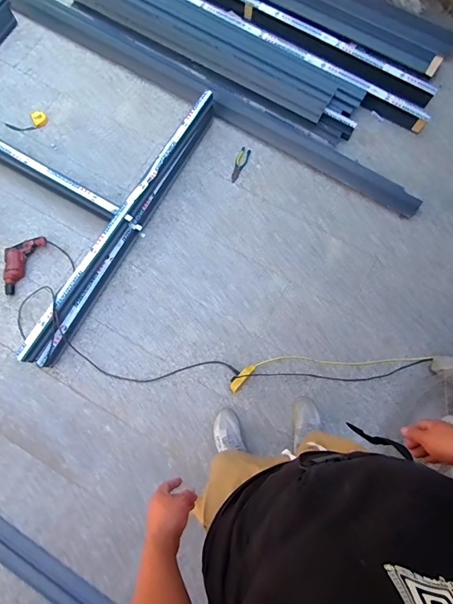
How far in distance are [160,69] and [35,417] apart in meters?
1.82

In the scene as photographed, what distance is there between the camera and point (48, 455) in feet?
4.60

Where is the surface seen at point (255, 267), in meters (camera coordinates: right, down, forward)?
(0.131, -0.155, 1.632)

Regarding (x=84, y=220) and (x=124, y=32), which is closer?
(x=84, y=220)

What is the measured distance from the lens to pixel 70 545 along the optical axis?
1.34m

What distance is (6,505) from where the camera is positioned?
4.413ft

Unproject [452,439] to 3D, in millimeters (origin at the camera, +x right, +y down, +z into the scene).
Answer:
(394, 240, 624)

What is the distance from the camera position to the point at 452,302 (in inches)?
64.88

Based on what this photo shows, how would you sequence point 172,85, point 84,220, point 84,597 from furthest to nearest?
point 172,85 > point 84,220 > point 84,597

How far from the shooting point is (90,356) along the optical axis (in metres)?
1.50

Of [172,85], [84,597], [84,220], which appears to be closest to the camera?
[84,597]

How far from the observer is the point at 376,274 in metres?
1.63

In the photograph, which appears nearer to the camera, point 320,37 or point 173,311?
point 173,311

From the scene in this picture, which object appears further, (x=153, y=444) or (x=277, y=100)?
(x=277, y=100)

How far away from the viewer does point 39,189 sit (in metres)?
1.69

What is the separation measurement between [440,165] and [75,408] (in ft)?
6.62

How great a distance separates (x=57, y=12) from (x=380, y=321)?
7.681ft

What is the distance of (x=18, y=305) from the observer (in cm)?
153.6

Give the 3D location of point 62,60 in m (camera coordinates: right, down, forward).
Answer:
(-0.873, -1.285, 1.895)

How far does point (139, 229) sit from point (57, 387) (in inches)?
29.79

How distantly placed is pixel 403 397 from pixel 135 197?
1433mm

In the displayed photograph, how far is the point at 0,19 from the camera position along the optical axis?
186.6cm

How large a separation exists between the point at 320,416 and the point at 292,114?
1.44 m
